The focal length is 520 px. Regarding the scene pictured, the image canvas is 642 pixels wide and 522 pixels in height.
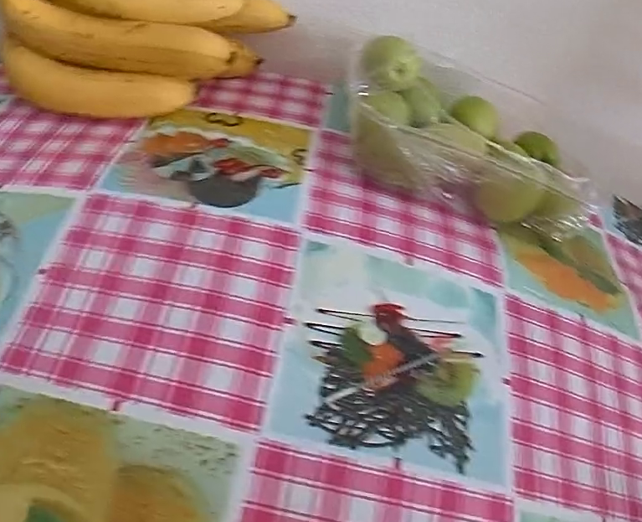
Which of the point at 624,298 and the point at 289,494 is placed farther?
the point at 624,298

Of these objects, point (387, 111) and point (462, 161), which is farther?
point (387, 111)

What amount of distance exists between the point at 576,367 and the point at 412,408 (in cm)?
11.8

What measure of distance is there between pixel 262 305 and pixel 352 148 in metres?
0.14

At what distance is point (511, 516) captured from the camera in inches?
7.88

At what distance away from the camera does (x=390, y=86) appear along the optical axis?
1.154 feet

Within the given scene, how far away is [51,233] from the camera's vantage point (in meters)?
0.25

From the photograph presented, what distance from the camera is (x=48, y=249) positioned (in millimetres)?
243

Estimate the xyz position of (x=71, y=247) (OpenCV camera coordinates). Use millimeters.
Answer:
(-127, -12, 246)

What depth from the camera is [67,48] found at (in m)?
0.31

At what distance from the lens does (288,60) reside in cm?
41.3

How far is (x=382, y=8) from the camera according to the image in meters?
0.38

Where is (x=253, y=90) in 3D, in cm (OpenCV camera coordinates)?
(-4.6, -13.8, 39.6)

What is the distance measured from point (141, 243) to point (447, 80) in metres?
0.27

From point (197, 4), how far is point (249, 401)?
0.27 meters

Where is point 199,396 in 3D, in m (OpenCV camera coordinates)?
(-0.050, 0.056, 0.204)

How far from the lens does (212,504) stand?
175mm

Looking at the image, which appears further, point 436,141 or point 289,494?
point 436,141

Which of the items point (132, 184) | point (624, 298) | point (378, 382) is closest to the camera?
point (378, 382)

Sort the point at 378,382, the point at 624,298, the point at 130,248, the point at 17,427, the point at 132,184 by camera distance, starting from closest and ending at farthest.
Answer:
the point at 17,427 → the point at 378,382 → the point at 130,248 → the point at 132,184 → the point at 624,298

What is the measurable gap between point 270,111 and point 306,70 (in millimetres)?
70

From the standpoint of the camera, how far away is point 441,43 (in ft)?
1.28

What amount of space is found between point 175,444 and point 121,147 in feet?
0.68
